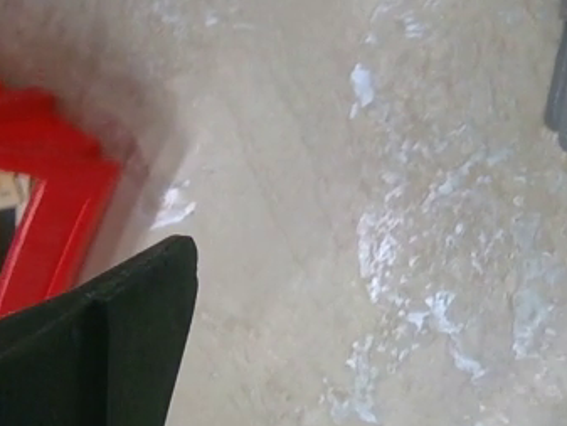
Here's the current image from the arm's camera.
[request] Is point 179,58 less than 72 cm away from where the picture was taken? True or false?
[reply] True
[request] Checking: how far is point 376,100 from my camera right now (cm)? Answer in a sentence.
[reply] The z-distance from the camera to point 376,100 is 26.1 cm.
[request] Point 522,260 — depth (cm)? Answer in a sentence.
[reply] From where the picture was taken, point 522,260 is about 25.7 cm away.
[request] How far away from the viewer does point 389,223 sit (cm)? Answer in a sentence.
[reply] The depth at point 389,223 is 27.4 cm.
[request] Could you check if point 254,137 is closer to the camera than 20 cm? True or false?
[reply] False
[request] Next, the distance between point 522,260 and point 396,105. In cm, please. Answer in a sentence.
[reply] The distance separating point 522,260 and point 396,105 is roughly 8.1 cm.
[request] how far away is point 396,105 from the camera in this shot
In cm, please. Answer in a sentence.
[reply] From where the picture was taken, point 396,105 is about 25.9 cm away.
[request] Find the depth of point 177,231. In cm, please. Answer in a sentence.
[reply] The camera is separated from point 177,231 by 31.5 cm.
